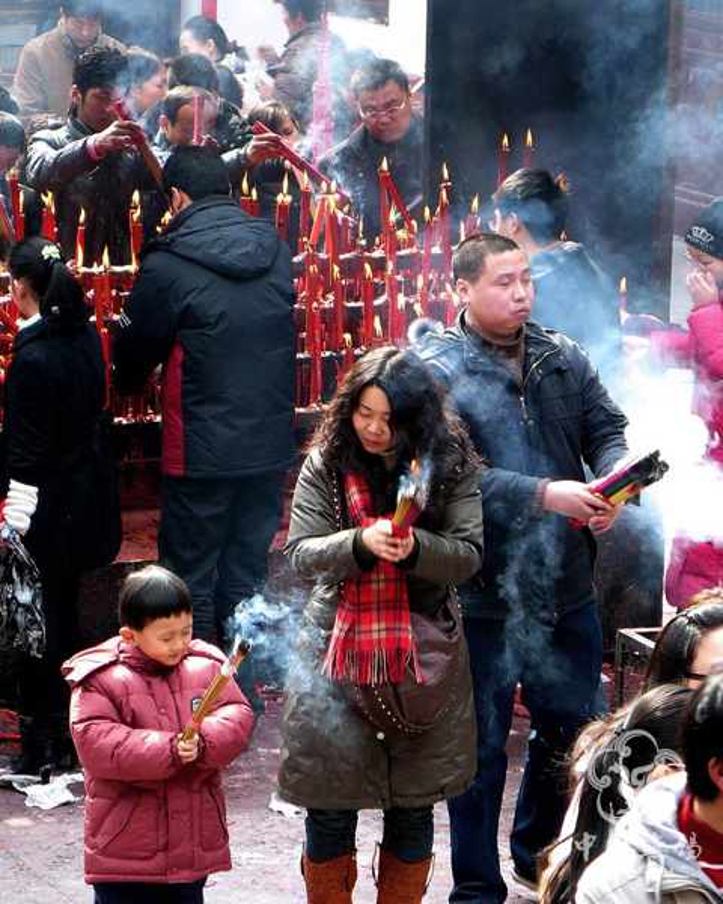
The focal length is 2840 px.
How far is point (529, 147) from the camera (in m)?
12.523
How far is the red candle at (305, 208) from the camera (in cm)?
1197.7
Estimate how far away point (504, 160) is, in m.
12.090
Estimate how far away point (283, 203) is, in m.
11.719
